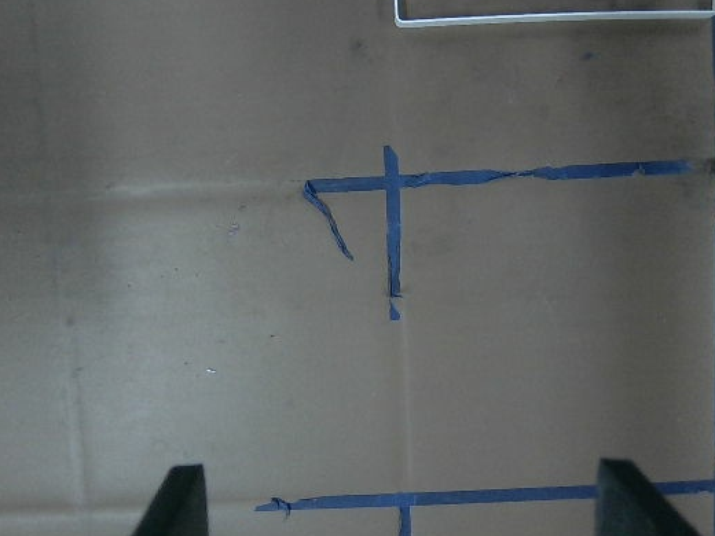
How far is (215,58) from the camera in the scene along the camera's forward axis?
0.45m

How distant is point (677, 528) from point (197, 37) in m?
0.43

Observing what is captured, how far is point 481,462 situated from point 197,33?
0.38 m

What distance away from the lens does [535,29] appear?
45.1 centimetres

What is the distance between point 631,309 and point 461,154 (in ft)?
0.56

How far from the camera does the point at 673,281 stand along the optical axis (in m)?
0.47

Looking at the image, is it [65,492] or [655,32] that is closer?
[655,32]

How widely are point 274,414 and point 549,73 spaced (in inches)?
12.64

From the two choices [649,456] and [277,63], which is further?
[649,456]

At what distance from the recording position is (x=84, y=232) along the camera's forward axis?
1.539 ft

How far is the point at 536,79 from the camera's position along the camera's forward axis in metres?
0.46

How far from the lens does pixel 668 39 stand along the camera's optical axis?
0.45 m

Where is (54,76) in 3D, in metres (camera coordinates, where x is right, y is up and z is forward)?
(-0.219, 0.139, 0.456)

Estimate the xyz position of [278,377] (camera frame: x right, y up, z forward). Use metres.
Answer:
(-0.059, -0.082, 0.482)

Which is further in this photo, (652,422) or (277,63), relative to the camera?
(652,422)

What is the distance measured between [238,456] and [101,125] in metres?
0.27

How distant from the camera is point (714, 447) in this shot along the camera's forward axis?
19.14 inches

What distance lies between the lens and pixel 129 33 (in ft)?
1.48

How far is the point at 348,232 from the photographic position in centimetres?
46.9

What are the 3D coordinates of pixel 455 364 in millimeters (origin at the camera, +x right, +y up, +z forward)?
(73, -72, 480)

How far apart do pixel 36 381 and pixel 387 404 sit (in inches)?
10.43
